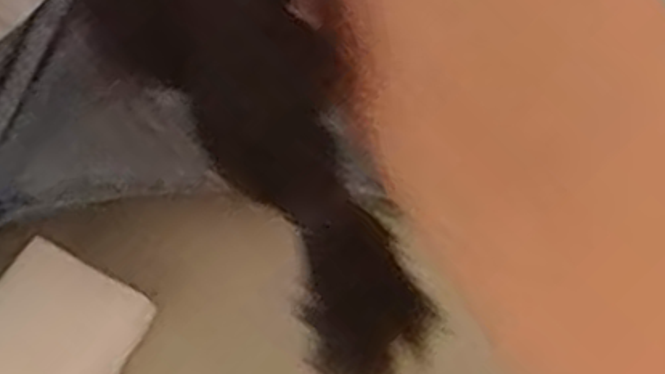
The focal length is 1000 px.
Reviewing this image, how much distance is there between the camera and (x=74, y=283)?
395 mm

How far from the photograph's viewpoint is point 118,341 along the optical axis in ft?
1.287

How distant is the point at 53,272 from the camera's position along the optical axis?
397 mm

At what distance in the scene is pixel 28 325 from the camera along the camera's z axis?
1.279 feet

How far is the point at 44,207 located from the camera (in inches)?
16.10

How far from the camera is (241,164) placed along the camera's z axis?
18.5 centimetres

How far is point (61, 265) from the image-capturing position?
15.67 inches

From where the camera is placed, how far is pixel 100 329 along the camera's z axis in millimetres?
392
